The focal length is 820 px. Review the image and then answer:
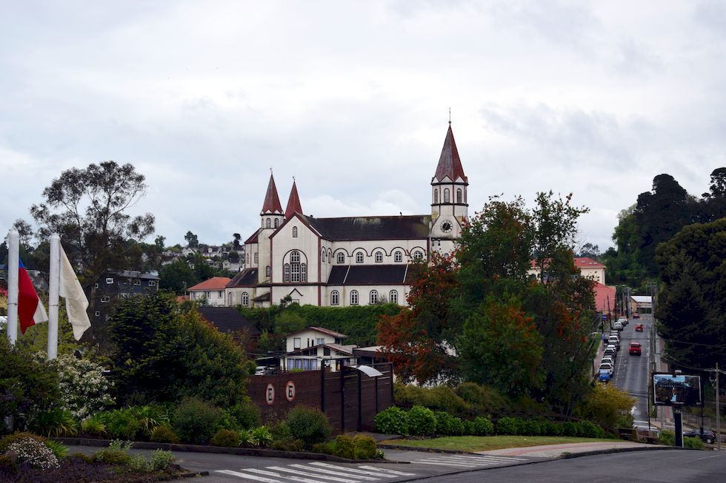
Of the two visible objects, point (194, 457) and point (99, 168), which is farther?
point (99, 168)

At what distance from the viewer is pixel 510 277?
4550 centimetres

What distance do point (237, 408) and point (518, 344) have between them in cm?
1668

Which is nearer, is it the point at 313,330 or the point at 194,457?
the point at 194,457

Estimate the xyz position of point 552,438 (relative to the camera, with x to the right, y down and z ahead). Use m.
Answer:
(7.39, 7.72, 32.16)

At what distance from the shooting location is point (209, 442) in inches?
796

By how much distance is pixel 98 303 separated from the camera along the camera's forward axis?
4894 cm

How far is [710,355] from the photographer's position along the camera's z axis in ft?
237

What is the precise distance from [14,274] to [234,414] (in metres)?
6.77

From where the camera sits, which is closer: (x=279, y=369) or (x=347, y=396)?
(x=347, y=396)

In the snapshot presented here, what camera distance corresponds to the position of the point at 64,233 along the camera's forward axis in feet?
155

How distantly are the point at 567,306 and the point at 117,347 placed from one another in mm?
28193

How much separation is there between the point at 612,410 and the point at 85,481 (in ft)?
106

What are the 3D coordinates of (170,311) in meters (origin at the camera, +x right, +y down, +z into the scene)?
(-5.53, 1.99, 23.59)

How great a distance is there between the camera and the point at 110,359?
2305 cm

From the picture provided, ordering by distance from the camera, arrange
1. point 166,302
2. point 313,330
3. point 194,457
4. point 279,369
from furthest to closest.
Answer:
point 313,330 → point 279,369 → point 166,302 → point 194,457

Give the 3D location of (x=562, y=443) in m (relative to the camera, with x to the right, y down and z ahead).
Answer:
(7.42, 7.52, 30.64)

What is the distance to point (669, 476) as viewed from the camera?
61.5ft

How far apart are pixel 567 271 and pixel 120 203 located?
26.3 metres

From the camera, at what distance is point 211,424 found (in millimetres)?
20234

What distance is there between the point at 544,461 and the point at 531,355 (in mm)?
12970

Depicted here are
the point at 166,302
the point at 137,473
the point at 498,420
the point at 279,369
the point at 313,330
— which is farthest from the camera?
the point at 313,330

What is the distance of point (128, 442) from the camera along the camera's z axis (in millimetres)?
17312
